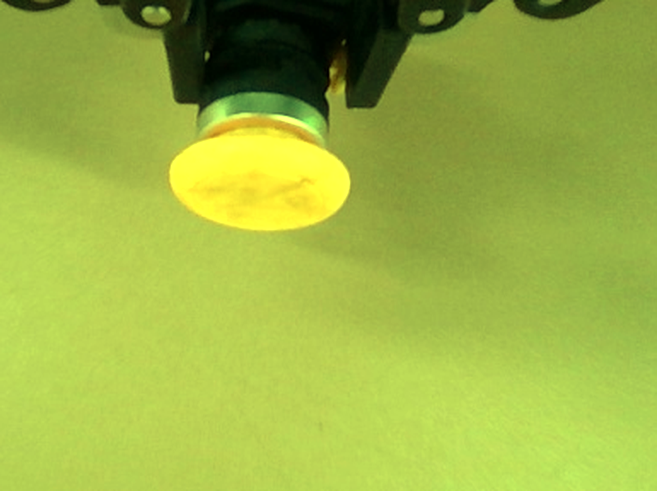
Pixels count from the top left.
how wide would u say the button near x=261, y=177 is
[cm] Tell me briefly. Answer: Somewhere near 3.8 centimetres.
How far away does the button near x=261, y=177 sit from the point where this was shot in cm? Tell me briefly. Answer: I'd estimate 14.0 centimetres.
